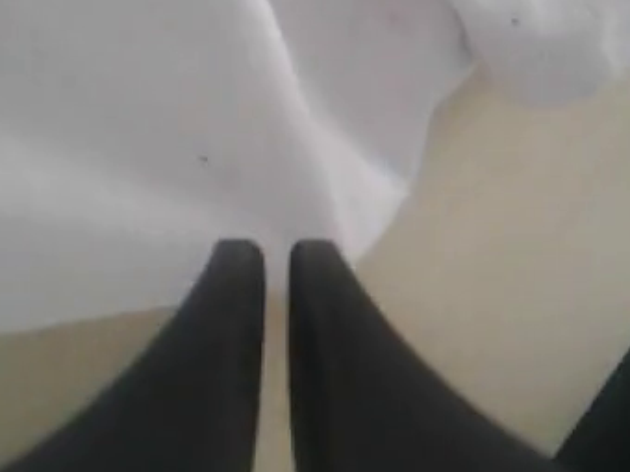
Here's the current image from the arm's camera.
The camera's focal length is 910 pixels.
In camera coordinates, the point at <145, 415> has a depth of 7.7cm.
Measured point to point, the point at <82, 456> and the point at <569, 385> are 31.6cm apart.
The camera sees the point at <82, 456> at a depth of 7.0cm.
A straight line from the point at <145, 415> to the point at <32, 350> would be 15.2cm long.
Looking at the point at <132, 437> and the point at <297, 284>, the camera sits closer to the point at <132, 437>.
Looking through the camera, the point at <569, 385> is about 36.2cm away.
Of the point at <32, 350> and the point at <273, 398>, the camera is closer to the point at <32, 350>.
